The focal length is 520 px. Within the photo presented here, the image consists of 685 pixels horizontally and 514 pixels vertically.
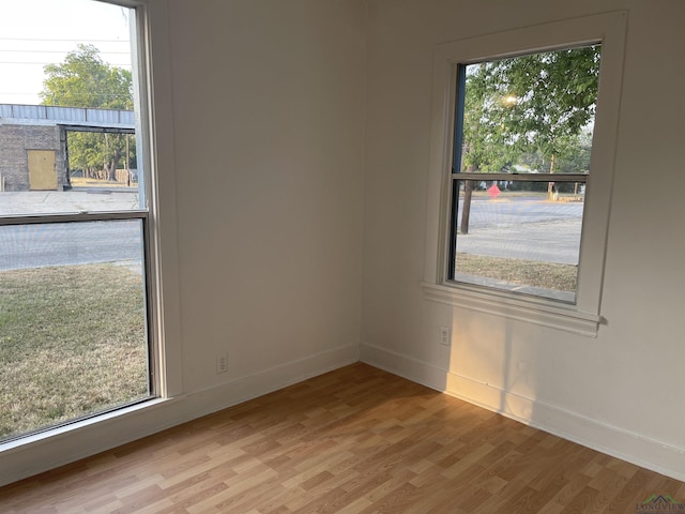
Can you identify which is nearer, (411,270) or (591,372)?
(591,372)

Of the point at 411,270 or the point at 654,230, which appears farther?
the point at 411,270

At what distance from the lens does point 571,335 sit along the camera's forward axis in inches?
110

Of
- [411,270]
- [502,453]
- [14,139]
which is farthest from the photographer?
[411,270]

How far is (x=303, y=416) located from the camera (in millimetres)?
3027

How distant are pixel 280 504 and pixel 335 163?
2.16m

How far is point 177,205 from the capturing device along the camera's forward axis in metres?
2.75

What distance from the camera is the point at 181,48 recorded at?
8.71ft

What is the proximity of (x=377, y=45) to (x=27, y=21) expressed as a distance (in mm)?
2086

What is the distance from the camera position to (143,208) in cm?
268

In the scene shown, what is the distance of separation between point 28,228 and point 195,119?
97 centimetres

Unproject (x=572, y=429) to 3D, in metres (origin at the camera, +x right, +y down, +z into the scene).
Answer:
(1.25, 0.94, 2.82)

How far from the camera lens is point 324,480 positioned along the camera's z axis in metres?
2.42

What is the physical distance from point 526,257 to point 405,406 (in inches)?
45.3

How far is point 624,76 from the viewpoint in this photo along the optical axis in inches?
97.4

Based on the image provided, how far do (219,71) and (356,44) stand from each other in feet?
3.71

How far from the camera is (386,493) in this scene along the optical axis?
7.66 ft

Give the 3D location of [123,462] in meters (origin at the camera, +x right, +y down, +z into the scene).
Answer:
(-1.06, 0.99, 2.52)

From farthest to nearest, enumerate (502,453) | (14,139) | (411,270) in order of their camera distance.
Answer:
1. (411,270)
2. (502,453)
3. (14,139)

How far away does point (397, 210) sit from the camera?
11.6 feet

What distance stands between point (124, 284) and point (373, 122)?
1.95 meters

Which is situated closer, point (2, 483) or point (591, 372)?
point (2, 483)

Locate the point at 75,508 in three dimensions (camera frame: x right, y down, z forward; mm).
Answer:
(-1116, 1049, 2170)
